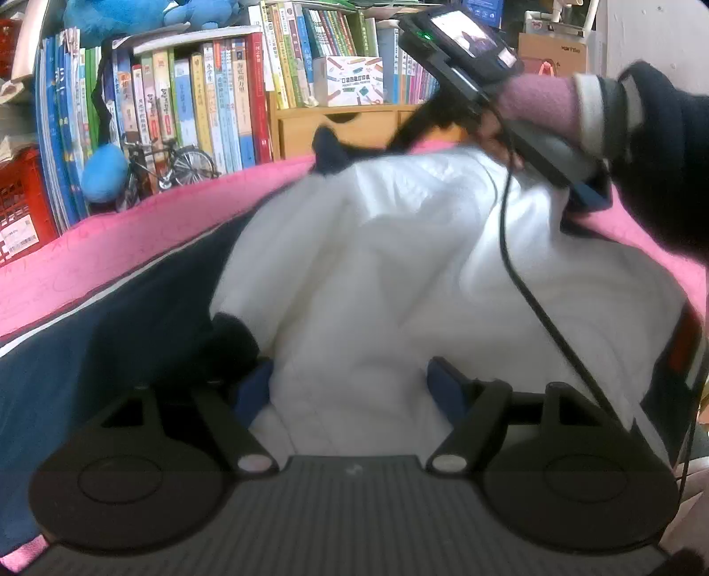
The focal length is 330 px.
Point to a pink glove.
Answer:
(545, 107)

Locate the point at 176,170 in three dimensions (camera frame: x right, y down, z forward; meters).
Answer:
(-0.257, -0.168, 0.410)

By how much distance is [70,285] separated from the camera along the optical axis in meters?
0.228

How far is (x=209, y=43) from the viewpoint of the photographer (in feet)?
1.190

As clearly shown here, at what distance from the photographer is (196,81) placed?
1.291 feet

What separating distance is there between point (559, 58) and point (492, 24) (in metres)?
0.180

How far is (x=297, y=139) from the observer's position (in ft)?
1.614

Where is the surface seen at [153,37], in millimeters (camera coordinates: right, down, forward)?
(-281, -351, 301)

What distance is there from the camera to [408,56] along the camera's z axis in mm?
536

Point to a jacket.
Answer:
(399, 275)

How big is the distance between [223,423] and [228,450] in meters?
0.010

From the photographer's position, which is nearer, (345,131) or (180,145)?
(180,145)

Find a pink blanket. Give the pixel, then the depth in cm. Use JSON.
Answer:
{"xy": [133, 239], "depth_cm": 30.4}

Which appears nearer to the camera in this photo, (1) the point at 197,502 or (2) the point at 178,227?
(1) the point at 197,502

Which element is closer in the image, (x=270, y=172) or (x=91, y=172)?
(x=91, y=172)

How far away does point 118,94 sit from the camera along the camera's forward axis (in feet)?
1.028

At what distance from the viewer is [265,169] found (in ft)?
1.528

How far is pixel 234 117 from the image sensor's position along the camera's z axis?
0.452m

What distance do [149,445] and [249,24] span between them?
0.595 meters

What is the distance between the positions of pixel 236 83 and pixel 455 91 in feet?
1.259
